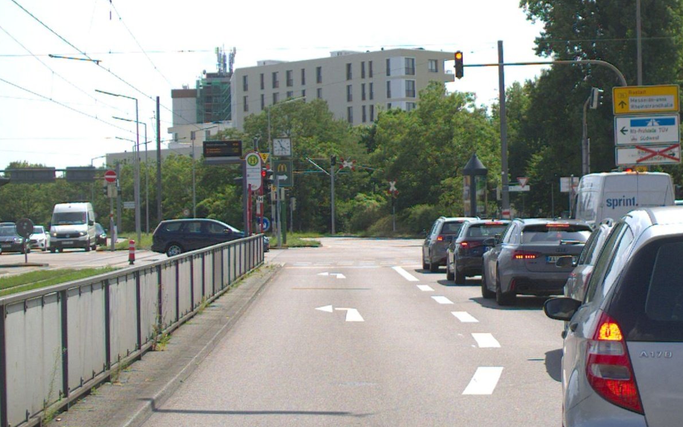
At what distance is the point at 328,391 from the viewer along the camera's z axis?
1705 centimetres

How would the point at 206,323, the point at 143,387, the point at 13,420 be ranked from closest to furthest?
the point at 13,420, the point at 143,387, the point at 206,323

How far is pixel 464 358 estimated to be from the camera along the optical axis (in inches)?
816

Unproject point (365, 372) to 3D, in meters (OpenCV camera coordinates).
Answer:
(0.23, 1.54, 19.08)

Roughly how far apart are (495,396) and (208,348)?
521 cm

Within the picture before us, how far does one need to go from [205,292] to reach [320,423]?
11955 millimetres

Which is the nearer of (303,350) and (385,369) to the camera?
(385,369)

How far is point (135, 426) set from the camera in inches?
532

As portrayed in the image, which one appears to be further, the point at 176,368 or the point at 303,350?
the point at 303,350

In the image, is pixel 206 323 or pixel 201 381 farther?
pixel 206 323

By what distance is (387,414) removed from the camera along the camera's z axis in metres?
15.2

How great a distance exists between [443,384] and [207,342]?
5.02m

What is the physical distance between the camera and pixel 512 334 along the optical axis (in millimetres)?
24953

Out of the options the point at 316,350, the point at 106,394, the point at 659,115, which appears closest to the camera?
the point at 106,394

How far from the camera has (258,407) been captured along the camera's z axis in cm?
1580

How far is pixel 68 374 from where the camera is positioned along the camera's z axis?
1335cm

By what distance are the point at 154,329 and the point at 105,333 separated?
12.1 feet

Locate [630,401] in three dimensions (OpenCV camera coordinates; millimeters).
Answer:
(1286, 833, 8718)

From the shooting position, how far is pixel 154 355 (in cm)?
1907

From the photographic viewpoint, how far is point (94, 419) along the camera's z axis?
13781 millimetres

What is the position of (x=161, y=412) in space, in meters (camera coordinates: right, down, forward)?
(-1.34, 1.48, 14.60)

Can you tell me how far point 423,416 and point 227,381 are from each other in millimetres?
3582

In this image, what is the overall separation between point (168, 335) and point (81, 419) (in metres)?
6.85
